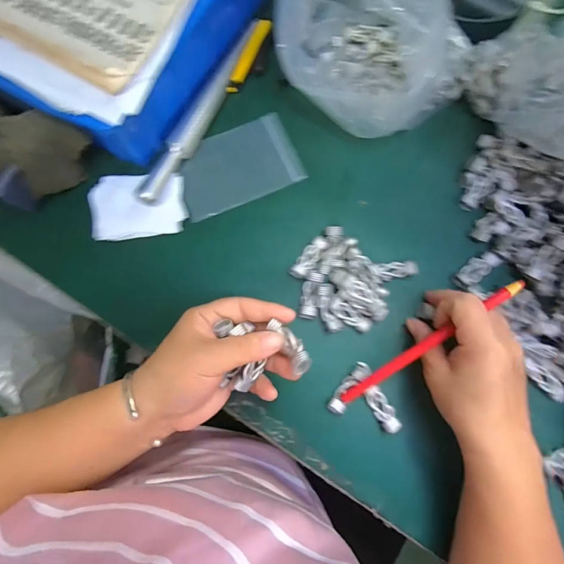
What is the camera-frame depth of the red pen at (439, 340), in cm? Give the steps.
Edge pixels: (341, 401), (523, 281)
Real size parallel to the image plane ~ 17.7 cm
Size in the image = sqrt((523 - 341)**2 + (401 - 281)**2) = 218 px
Focal length ~ 340 px
Distance from the camera = focal length * real size / size in the image = 340 * 17.7 / 218 = 27.6 cm
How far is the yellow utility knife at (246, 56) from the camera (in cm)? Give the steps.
Edge pixels: (267, 19), (229, 93)
Real size parallel to the image plane ~ 8.6 cm
Size in the image = sqrt((267 - 229)**2 + (93 - 19)**2) = 83 px
Distance from the camera = focal length * real size / size in the image = 340 * 8.6 / 83 = 35.2 cm
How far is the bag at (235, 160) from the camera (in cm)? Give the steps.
Edge pixels: (183, 200), (297, 154)
Real size parallel to the image plane ~ 12.5 cm
Size in the image = sqrt((297 - 183)**2 + (200 - 154)**2) = 123 px
Distance from the camera = focal length * real size / size in the image = 340 * 12.5 / 123 = 34.6 cm
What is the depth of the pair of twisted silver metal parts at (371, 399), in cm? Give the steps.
Edge pixels: (337, 386), (401, 429)
Real size parallel to the image plane ~ 6.8 cm
Size in the image = sqrt((401 - 337)**2 + (429 - 386)**2) = 77 px
Distance from the camera = focal length * real size / size in the image = 340 * 6.8 / 77 = 30.0 cm
